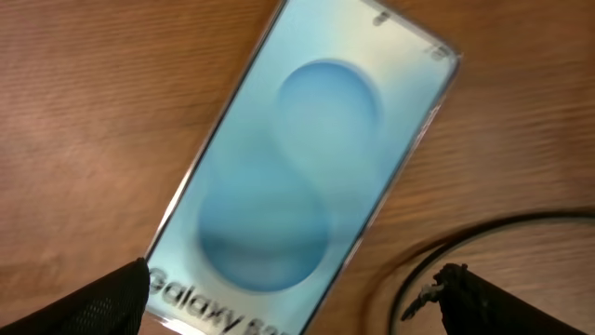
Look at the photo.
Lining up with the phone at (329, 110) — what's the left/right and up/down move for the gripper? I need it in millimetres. Right by 13 mm, up by 43 mm
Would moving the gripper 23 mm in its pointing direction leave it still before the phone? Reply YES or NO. YES
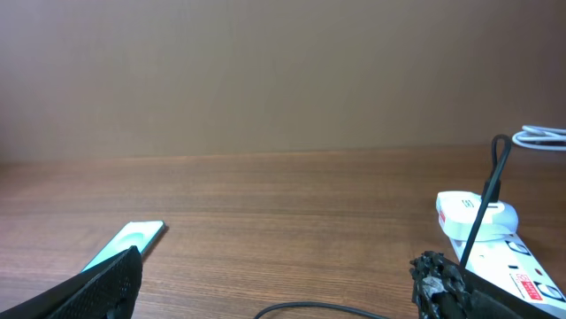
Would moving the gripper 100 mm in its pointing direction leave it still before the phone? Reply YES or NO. YES
